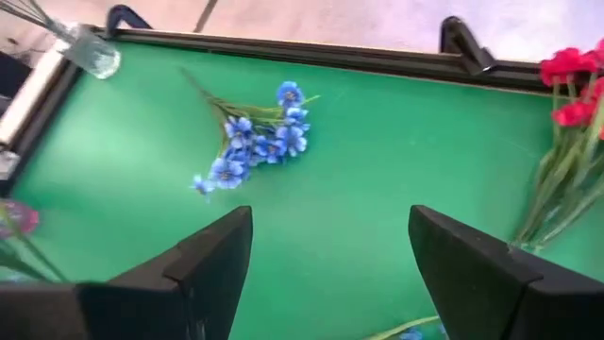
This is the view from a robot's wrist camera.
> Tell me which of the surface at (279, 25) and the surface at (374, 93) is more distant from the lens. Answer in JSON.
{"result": "surface at (279, 25)"}
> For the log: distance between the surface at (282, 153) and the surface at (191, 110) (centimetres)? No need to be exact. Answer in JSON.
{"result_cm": 21}
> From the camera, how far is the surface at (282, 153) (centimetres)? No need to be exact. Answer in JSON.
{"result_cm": 35}
